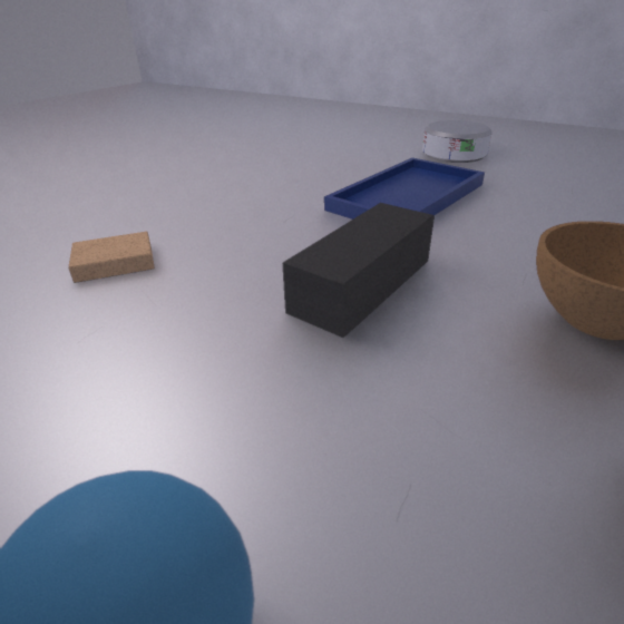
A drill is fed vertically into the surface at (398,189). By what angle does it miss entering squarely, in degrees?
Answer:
0
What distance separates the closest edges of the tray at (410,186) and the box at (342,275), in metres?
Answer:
0.034
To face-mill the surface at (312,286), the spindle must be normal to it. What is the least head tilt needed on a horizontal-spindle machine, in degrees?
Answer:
0
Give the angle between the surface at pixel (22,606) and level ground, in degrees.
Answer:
23
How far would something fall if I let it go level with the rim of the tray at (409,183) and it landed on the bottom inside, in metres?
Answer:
0.009
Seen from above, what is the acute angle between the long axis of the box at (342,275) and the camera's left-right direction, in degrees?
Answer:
53
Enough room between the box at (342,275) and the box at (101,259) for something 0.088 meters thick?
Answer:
yes
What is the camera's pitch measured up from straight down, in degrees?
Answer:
55
